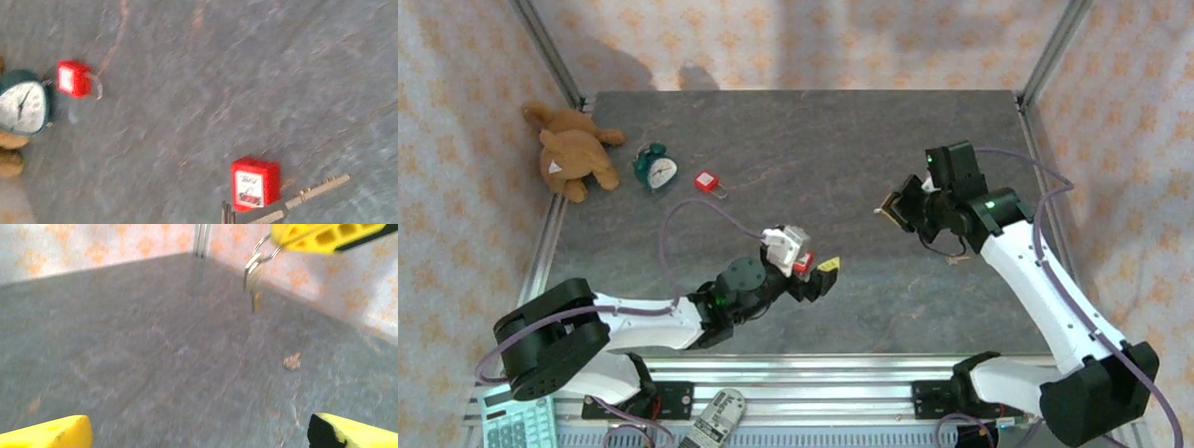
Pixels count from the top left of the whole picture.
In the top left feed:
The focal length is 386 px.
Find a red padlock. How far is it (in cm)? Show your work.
Position in the image: (255, 183)
Edge pixels: (255, 158), (255, 208)
Apparent size = 208 - 158 = 50 px
True size ≈ 4.3 cm
Depth = focal length · true size / apparent size = 386 · 4.3 / 50 = 33.2 cm
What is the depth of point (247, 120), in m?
0.341
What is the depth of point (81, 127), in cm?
52.9
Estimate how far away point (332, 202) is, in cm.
30.3
